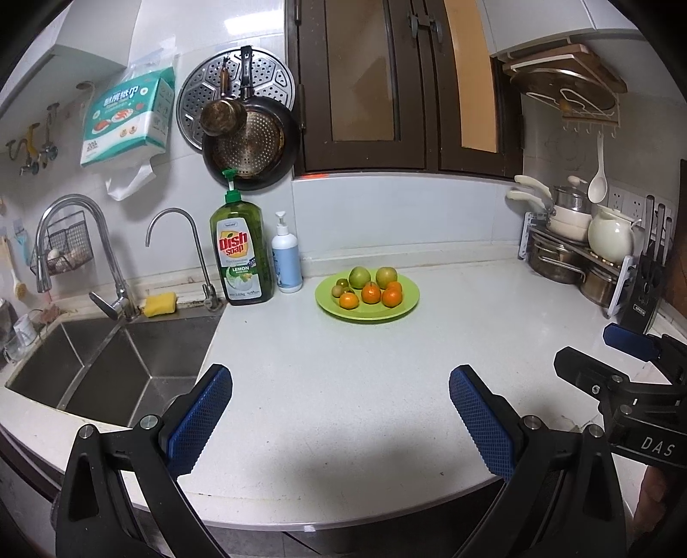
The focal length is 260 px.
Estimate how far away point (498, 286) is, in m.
0.589
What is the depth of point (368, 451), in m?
0.261
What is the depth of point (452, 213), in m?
0.674
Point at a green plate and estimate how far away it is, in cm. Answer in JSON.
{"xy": [366, 312], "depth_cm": 51.3}
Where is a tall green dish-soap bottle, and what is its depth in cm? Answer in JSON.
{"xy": [239, 241], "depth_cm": 49.9}
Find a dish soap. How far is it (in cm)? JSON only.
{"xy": [284, 245], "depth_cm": 55.6}
